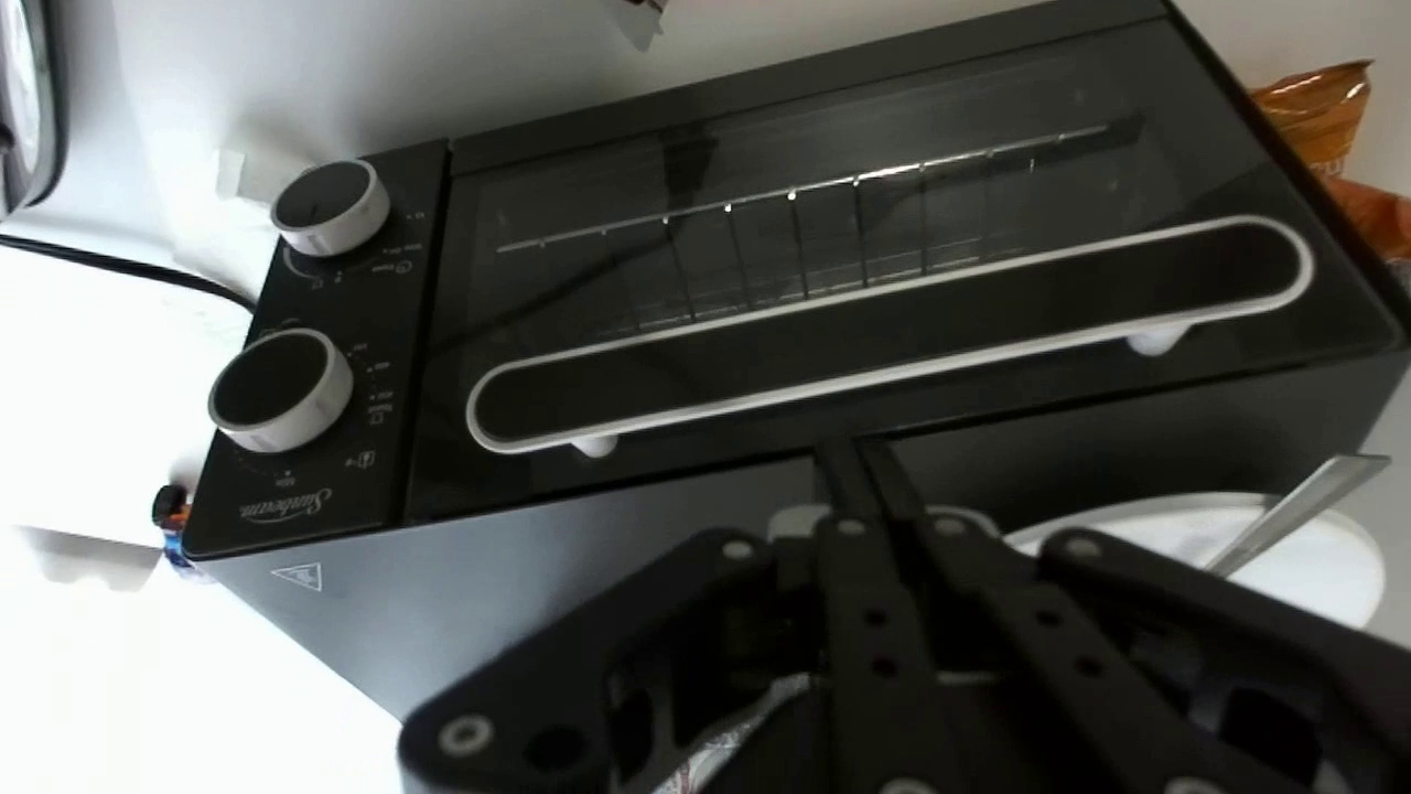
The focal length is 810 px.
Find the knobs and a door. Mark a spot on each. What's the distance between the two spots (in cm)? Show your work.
Knobs: pixel (282, 387), depth ≈ 25.7 cm
Door: pixel (815, 276), depth ≈ 27.9 cm
Gap across the image ≈ 17.6 cm
Depth gap = 27.9 - 25.7 = 2.2 cm
Total distance = sqrt(gap across the image^2 + depth gap^2) = sqrt(17.6^2 + 2.2^2) = 17.7 cm
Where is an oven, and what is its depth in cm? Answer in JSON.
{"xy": [573, 550], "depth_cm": 25.3}
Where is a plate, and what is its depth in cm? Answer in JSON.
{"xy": [1339, 569], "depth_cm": 23.7}
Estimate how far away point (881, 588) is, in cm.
10.4
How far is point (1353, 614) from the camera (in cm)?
25.6
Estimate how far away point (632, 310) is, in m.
0.283
